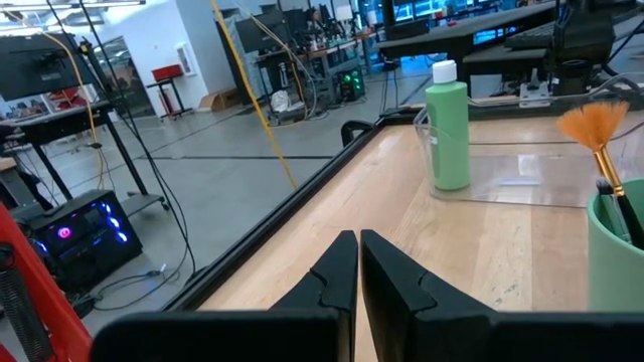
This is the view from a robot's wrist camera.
| the bottle @ (446, 95) lateral displacement from the gripper axis (cm; use signs: + is right) | +13.6 |
| fingertip proximity the thin brush @ (589, 124) or the green cup @ (616, 259) | green cup |
| Tool tip up/down in camera frame to the bottle @ (446, 95) | up |
| the bottle @ (446, 95) along-axis offset from the fingertips (cm) | 31.2 |
